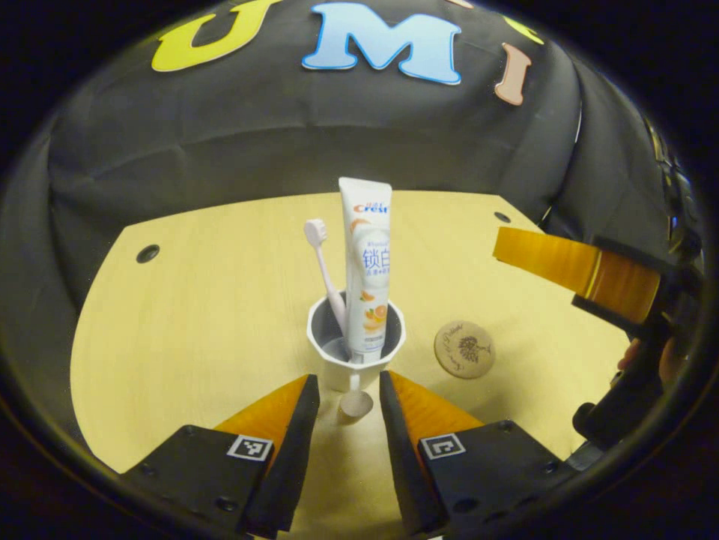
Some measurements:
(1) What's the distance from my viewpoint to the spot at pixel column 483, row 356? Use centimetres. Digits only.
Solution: 29
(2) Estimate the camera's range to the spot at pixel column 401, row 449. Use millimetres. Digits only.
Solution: 68
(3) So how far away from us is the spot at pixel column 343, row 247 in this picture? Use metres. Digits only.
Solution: 0.44
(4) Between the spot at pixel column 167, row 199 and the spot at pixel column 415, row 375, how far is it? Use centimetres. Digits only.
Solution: 72
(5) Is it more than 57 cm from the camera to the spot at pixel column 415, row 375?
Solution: No
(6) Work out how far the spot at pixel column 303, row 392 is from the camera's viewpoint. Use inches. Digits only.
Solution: 5
